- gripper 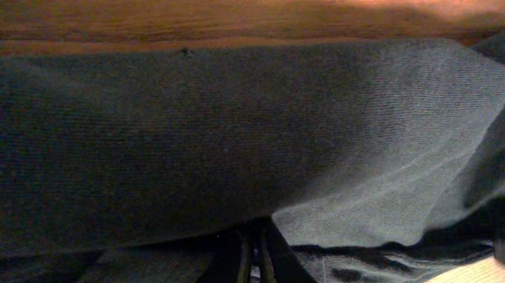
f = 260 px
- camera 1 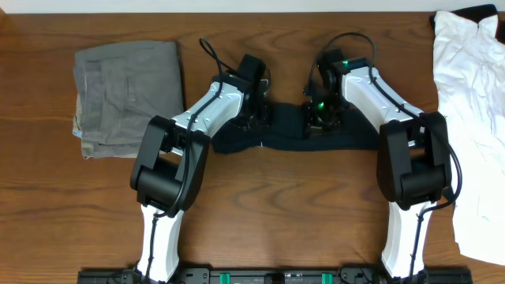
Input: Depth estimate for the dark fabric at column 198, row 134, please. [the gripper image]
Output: 0.070m
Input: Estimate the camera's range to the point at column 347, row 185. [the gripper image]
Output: 0.092m
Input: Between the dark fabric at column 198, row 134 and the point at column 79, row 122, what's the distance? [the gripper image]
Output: 0.029m
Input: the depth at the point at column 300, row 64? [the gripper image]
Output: 0.079m
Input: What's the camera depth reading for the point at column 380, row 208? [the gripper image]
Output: 0.110m
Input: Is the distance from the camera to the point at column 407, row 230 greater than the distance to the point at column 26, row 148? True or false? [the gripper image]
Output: true
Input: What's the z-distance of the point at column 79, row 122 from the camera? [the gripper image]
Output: 0.064m
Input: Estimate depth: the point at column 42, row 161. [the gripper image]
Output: 0.063m
